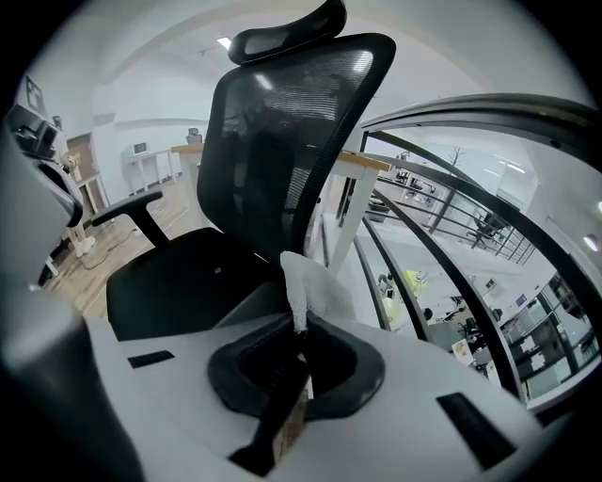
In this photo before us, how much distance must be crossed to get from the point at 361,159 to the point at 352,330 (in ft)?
1.474

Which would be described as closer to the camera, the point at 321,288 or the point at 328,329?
the point at 328,329

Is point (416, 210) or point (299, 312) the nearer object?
point (299, 312)

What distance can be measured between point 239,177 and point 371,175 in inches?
15.19

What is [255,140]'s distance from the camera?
0.823ft

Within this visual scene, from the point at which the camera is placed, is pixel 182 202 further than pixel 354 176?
Yes

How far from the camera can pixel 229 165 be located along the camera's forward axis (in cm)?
30.6

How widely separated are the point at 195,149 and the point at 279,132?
1.311ft

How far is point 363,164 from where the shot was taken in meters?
0.381

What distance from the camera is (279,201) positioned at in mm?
260

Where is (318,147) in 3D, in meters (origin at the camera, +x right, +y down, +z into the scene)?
(0.024, -0.149, 0.196)

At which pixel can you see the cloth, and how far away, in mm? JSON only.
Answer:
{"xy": [306, 281], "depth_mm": 118}

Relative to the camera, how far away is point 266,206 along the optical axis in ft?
0.921

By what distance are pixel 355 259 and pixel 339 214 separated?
0.646 meters

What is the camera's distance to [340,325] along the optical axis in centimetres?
8.1

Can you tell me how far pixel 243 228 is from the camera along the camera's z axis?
34.7 centimetres

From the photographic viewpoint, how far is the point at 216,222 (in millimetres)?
422

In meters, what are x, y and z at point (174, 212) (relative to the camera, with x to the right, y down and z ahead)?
(-1.615, -0.385, 1.403)
